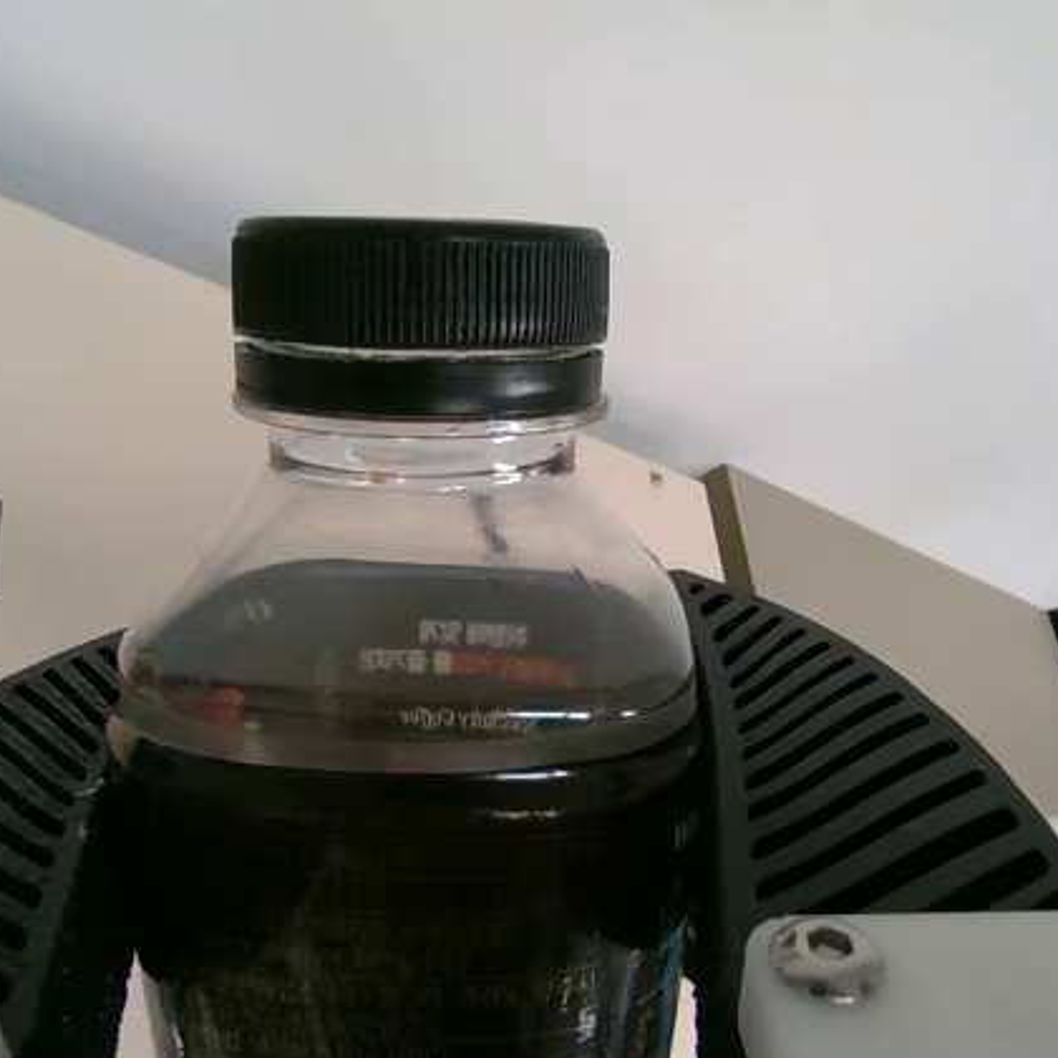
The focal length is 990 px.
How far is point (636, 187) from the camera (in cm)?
68.8
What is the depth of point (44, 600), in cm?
52.0
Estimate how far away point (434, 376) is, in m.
0.091
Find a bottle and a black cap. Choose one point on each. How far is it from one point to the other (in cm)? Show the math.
Bottle: at (401, 729), depth ≈ 8.5 cm
Black cap: at (502, 295), depth ≈ 9.0 cm
Offset across the image ≈ 4.0 cm
Depth offset = 9.0 - 8.5 = 0.5 cm
Total distance = sqrt(offset across the image^2 + depth offset^2) = sqrt(4.0^2 + 0.5^2) = 4.0 cm
